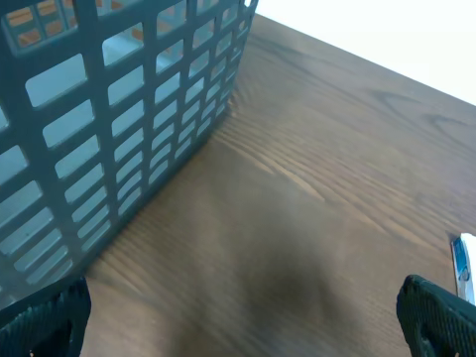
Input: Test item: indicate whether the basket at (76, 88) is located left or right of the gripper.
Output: left
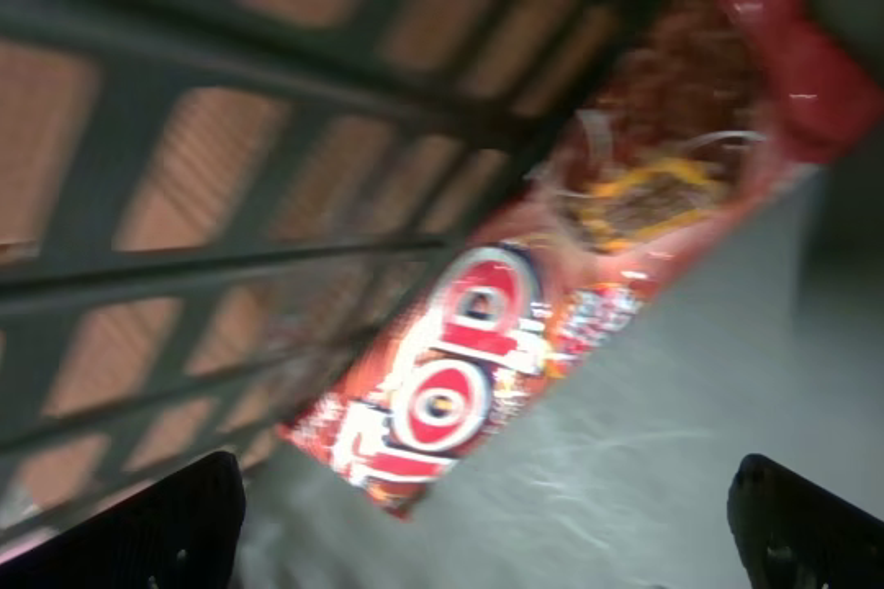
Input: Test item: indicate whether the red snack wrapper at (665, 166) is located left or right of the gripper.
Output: right
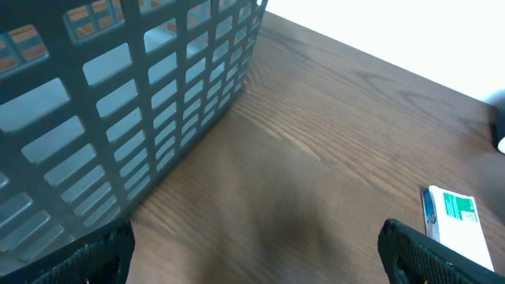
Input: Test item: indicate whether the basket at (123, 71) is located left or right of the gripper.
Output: left
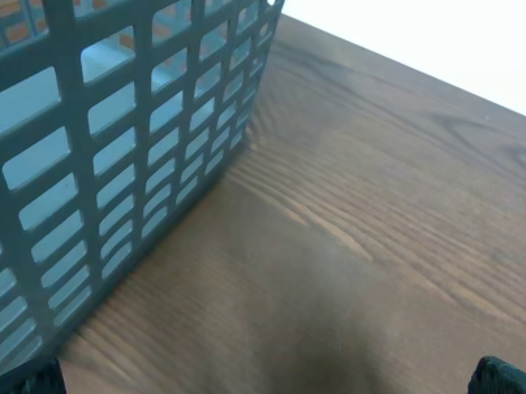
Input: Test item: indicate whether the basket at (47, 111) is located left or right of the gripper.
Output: left
